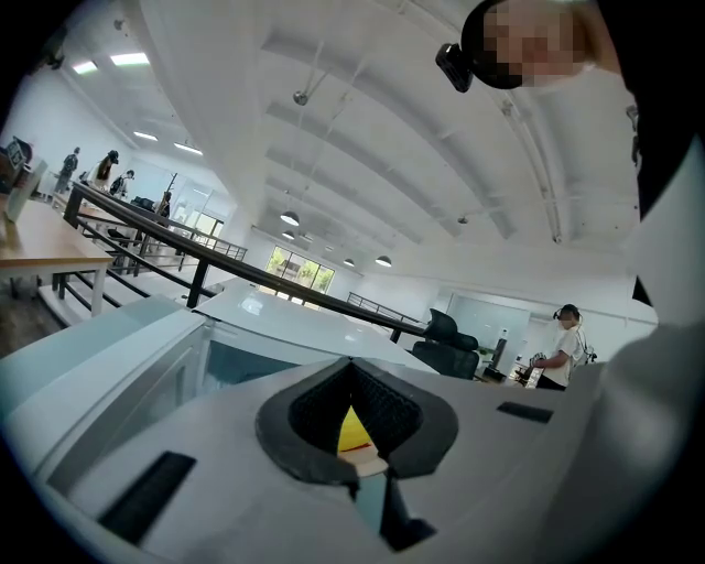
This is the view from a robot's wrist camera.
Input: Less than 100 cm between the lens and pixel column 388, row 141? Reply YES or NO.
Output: NO.
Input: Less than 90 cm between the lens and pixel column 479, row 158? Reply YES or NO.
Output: NO.
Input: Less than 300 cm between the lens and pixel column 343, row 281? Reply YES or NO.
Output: NO.
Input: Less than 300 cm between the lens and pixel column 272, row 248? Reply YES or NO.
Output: NO.
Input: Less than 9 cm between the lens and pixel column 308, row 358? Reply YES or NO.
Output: NO.
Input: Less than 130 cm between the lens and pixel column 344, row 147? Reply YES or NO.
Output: NO.
